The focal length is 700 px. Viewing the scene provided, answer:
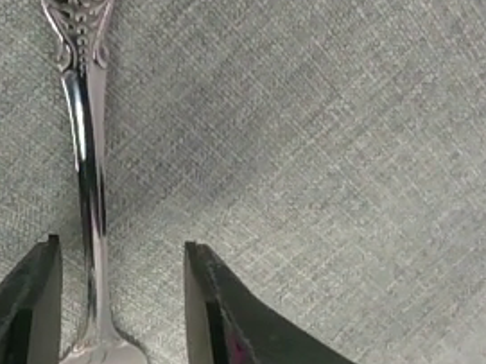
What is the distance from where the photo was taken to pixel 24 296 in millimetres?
106

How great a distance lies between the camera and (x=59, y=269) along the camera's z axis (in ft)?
0.450

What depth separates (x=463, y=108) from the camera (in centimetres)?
18.2

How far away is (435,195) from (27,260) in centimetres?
11.3

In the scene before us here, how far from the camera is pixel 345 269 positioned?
0.198 meters

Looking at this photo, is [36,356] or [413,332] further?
[413,332]

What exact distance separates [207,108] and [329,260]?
0.064 m

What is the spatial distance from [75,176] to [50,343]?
1.46 inches

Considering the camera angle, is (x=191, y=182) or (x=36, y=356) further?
(x=191, y=182)

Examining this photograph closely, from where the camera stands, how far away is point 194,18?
13.7cm

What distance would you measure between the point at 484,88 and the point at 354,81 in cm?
3.8

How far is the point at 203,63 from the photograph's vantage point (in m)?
0.144

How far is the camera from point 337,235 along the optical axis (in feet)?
0.619

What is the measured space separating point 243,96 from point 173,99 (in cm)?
1.6

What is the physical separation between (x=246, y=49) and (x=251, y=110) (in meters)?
0.015

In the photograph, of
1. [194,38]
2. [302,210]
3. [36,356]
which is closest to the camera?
[36,356]

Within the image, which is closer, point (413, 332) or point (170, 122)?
point (170, 122)

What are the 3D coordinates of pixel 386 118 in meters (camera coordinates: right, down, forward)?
(0.033, -0.015, 0.173)

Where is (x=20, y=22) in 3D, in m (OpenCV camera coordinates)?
(-0.041, -0.029, 0.123)

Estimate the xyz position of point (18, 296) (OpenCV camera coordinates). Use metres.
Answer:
(-0.035, 0.018, 0.106)

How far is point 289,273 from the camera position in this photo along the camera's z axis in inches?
7.47

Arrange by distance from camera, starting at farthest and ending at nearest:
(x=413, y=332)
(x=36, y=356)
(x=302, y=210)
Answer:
(x=413, y=332)
(x=302, y=210)
(x=36, y=356)

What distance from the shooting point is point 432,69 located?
17.1cm
